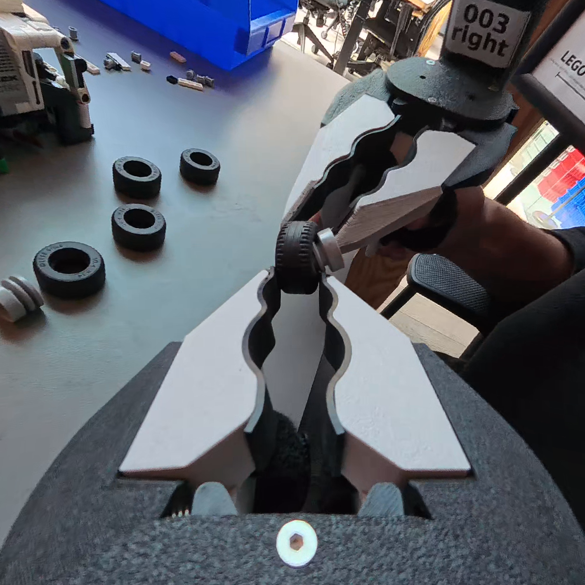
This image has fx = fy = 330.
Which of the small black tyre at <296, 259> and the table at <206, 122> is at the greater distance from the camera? table
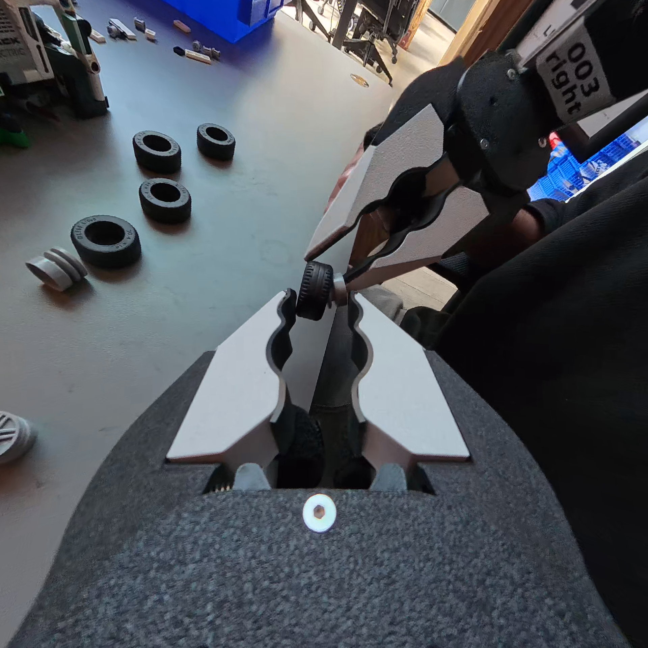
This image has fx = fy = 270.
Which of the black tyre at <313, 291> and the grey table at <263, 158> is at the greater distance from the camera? grey table
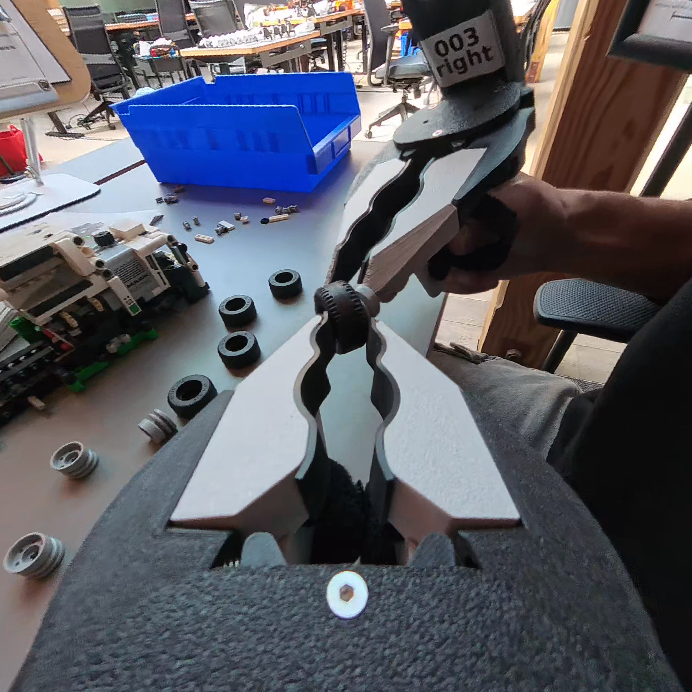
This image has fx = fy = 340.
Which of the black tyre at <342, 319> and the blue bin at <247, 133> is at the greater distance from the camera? blue bin
